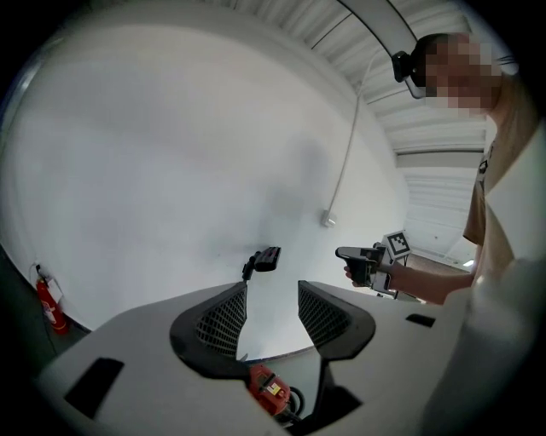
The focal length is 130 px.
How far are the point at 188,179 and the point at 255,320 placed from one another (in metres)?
0.849

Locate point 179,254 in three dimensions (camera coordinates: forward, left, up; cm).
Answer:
(46.5, 39.3, -15.0)

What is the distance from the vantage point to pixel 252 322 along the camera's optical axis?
66.2 centimetres

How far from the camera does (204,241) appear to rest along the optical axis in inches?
19.88

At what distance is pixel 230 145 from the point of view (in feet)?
1.607

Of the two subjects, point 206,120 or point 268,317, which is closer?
point 206,120

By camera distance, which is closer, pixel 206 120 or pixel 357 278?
pixel 357 278

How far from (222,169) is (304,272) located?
72.9 centimetres

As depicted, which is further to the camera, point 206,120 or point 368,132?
point 368,132

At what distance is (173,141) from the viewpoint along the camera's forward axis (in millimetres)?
392

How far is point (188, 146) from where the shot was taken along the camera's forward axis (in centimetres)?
42.1

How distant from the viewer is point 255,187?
1.846 feet

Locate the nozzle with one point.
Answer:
(265, 258)

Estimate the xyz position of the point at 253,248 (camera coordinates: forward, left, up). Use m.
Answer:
(0.601, 0.091, -0.141)

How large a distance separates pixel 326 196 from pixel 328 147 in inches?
12.09

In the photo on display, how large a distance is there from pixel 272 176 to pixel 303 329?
1.197 meters

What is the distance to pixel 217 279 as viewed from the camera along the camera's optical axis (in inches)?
21.65

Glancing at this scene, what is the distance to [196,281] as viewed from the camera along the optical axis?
0.508 meters
